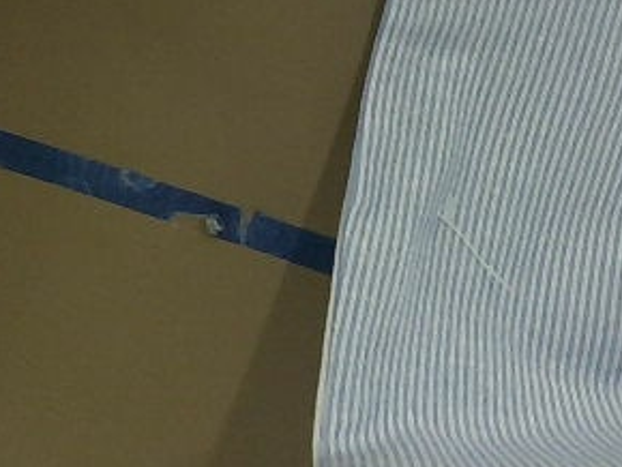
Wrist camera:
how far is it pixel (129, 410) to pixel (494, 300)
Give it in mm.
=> 102
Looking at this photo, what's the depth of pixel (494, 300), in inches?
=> 10.6
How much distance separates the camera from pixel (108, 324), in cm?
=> 27.0
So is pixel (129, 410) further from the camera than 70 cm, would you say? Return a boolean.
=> False
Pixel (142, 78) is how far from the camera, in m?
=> 0.260
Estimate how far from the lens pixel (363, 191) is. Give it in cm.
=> 26.4
